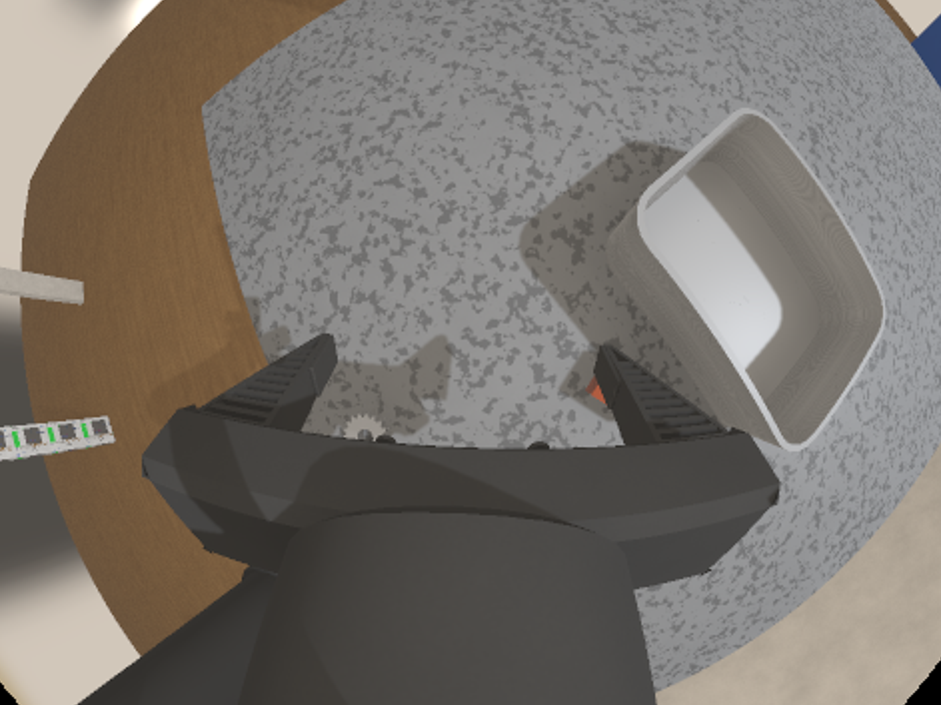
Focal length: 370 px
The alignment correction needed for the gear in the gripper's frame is 7 cm left and 10 cm down.
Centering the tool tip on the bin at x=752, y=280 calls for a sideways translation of 21 cm right.
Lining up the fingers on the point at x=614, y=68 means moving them 12 cm right and 14 cm up.
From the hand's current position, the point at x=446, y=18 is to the left.
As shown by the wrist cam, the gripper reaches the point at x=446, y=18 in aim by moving up.
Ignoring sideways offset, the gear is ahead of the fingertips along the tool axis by 6 cm.
